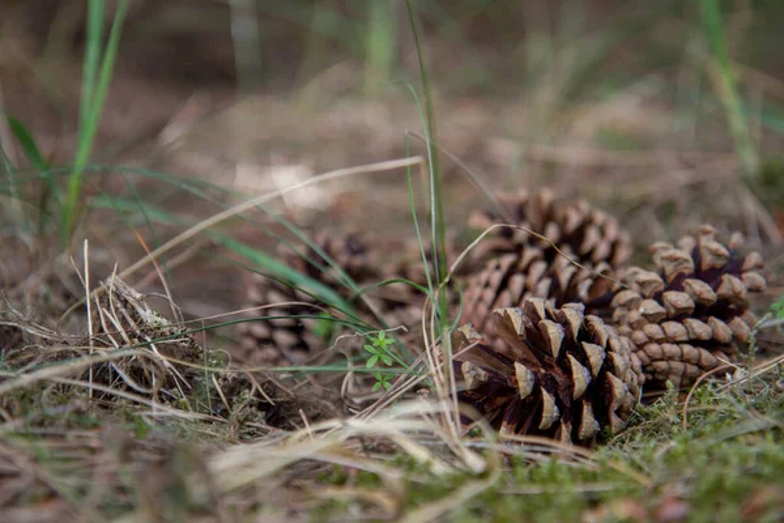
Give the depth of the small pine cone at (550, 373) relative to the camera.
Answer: Approximately 23.9 centimetres.
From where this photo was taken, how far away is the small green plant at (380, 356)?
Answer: Approximately 24.7 centimetres.
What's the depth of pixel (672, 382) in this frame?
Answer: Approximately 25.6 centimetres.
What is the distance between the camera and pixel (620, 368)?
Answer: Approximately 23.5 centimetres.
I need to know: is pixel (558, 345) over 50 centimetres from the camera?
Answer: No.
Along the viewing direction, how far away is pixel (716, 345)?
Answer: Approximately 26.3 centimetres.
